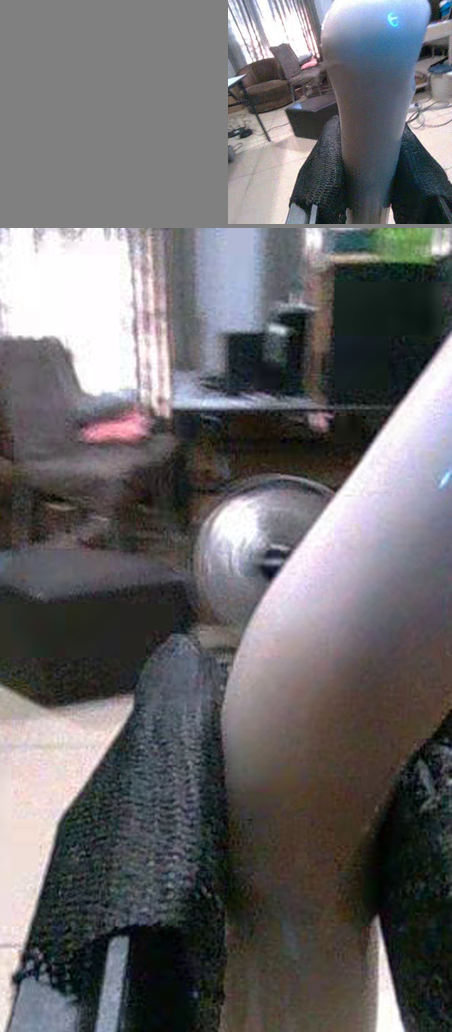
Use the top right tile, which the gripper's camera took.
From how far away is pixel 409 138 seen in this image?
0.068 m

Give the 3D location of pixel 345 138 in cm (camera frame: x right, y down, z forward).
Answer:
(0.2, 0.8, 5.8)

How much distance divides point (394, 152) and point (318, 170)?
0.078 ft

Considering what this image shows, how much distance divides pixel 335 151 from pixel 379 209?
0.029 metres

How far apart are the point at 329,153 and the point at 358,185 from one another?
0.014m

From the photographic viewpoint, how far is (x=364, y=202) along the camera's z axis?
0.067 m

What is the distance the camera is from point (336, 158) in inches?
2.45

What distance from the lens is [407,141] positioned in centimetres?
6.7

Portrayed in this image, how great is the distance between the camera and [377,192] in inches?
2.51

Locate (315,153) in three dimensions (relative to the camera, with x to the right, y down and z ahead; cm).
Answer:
(-0.9, 1.5, 6.9)

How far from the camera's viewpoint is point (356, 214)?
7.2 centimetres

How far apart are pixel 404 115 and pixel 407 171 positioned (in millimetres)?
19

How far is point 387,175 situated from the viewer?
61 mm

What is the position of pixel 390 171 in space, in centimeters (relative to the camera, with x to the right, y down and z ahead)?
(1.6, 1.9, 6.1)

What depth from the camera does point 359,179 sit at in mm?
62

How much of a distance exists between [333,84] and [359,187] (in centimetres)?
3.5

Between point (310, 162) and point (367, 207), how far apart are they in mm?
27

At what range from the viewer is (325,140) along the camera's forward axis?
0.226 feet
